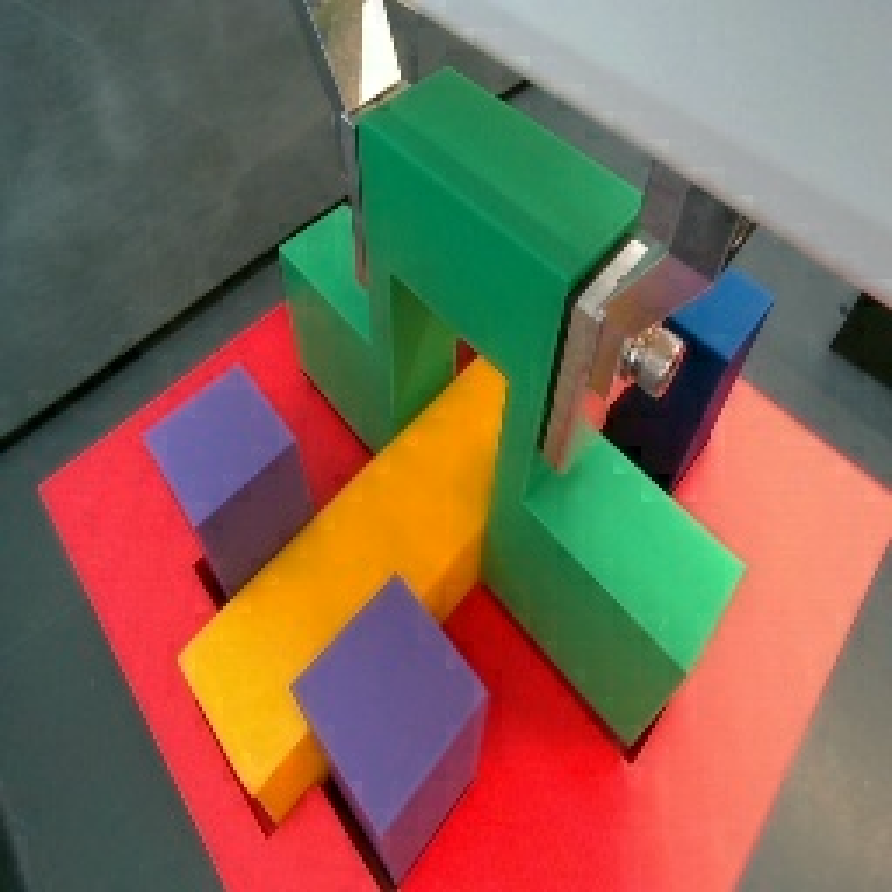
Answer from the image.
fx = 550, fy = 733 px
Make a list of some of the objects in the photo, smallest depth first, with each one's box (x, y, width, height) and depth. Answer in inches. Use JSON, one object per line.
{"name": "purple block", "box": [293, 578, 195, 304], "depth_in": 4.4}
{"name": "purple block", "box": [146, 366, 168, 230], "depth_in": 5.6}
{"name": "red board", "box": [42, 307, 850, 585], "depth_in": 6.1}
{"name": "yellow block", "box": [178, 359, 327, 463], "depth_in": 6.5}
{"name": "blue block", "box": [603, 272, 171, 219], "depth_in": 7.4}

